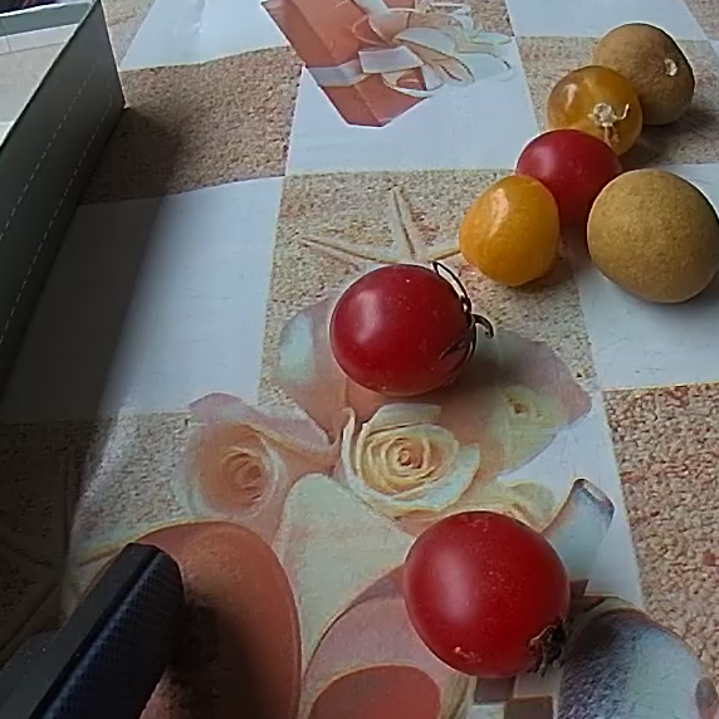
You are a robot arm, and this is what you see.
Between the red tomato near (x=485, y=585) and the tan round fruit near (x=653, y=228), which is further from where the shot was taken? Use a full sentence. From the camera's viewpoint, the farther of the tan round fruit near (x=653, y=228) and the red tomato near (x=485, y=585) is the tan round fruit.
For the red tomato near (x=485, y=585), is its width over 5 centimetres? Answer yes or no. No
I'd like to know the width of the tan round fruit near (x=653, y=228). Use a full sentence. The breadth of the tan round fruit near (x=653, y=228) is about 2.7 centimetres.
